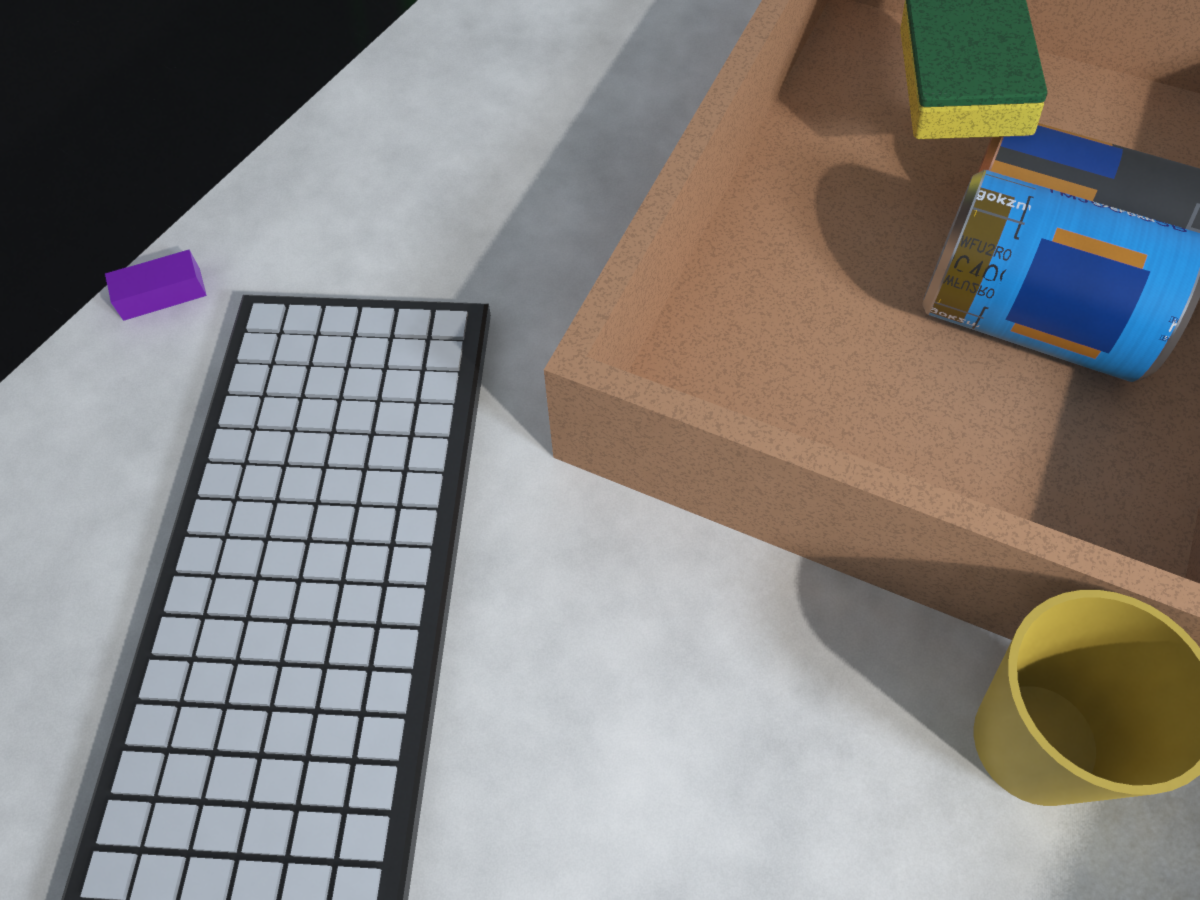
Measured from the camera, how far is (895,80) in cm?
61.8

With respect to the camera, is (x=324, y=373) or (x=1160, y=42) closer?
(x=324, y=373)

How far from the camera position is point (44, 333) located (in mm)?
1628

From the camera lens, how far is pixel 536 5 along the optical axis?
26.12 inches

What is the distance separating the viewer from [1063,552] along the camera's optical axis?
1.248 feet

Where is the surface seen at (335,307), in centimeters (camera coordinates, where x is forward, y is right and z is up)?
(51.8, -13.6, 7.3)

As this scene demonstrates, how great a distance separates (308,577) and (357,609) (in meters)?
0.028

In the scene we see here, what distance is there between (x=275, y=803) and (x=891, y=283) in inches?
15.37

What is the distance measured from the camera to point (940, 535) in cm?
39.7

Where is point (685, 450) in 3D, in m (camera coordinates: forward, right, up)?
(0.430, 0.036, 0.000)

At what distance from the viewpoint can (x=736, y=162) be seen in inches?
22.53

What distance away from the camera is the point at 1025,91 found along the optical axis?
1.624 feet

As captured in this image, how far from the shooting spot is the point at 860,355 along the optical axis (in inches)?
20.28

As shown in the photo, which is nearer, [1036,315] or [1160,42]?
[1036,315]

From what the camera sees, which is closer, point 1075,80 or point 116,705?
point 116,705

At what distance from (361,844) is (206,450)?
20.2cm

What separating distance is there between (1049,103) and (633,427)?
1.204 feet

